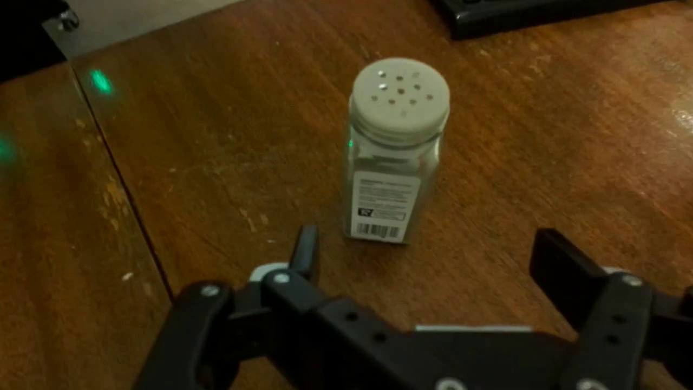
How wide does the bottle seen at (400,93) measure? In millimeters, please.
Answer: Approximately 40 mm.
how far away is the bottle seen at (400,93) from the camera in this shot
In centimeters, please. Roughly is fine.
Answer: It's roughly 16 cm from the lens.
